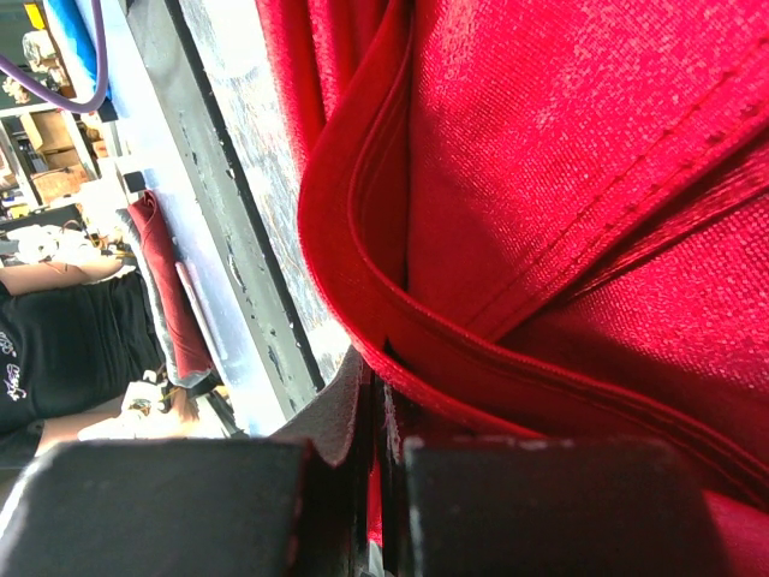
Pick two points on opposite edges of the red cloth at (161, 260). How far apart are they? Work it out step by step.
Real size ≈ 24.9 cm
Edge pixels: (142, 198), (196, 371)
Size in the image = sqrt((196 - 142)^2 + (371 - 198)^2) = 181 px
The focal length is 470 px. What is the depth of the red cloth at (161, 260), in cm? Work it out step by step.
Distance from the camera = focal length * real size / size in the image = 470 * 24.9 / 181 = 64.7 cm
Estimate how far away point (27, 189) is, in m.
2.52
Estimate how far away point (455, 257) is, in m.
0.09
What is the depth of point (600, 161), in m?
0.07
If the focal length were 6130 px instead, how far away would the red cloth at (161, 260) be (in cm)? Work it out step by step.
Distance from the camera = focal length * real size / size in the image = 6130 * 24.9 / 181 = 843.3 cm
